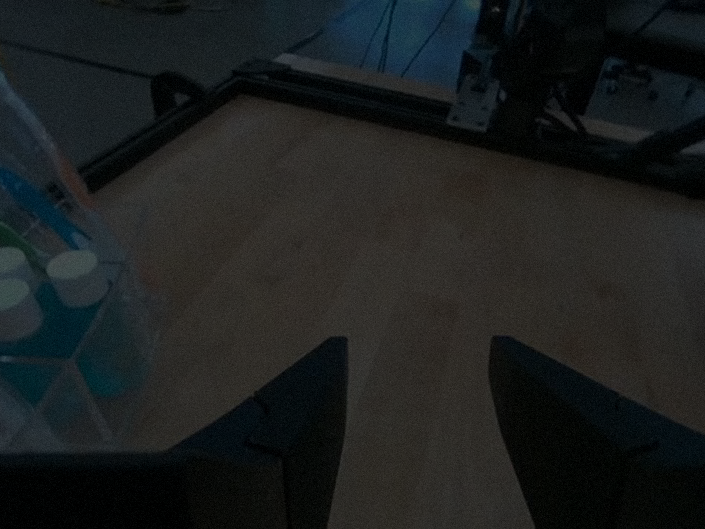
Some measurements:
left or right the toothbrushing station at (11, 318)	Left.
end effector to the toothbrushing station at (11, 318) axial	9.0 centimeters.
